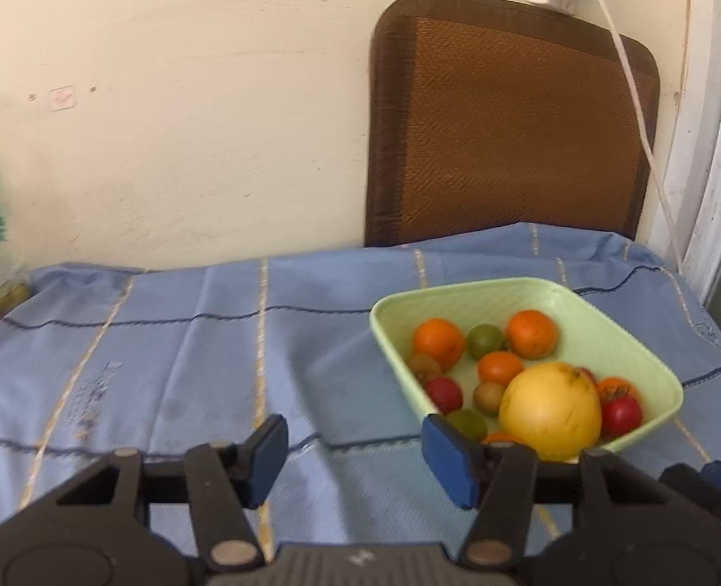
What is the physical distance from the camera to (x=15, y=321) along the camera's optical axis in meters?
0.35

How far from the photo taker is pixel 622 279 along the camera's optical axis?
17.65 inches

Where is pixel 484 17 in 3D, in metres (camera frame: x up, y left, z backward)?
(0.278, -0.123, -0.354)

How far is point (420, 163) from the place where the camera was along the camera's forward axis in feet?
1.42

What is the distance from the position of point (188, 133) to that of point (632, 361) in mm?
450

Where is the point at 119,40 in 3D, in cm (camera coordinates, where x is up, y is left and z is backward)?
(25.9, 24.1, -32.9)

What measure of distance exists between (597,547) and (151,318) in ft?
1.34

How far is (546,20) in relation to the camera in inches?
14.15

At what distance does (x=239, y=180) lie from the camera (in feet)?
1.43

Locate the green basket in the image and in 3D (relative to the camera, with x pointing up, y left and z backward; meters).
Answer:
[634,352], at (-0.040, -0.200, -0.266)

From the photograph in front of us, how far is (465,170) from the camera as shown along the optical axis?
446 mm

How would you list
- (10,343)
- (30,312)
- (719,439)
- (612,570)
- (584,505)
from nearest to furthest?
(612,570) < (584,505) < (719,439) < (10,343) < (30,312)

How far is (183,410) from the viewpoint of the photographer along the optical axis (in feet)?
0.90

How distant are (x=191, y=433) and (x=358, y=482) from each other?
115mm

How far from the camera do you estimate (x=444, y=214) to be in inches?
18.53

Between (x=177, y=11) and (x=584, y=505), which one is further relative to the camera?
(x=177, y=11)

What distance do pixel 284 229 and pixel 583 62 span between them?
1.298 ft

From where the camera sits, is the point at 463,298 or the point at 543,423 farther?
the point at 463,298
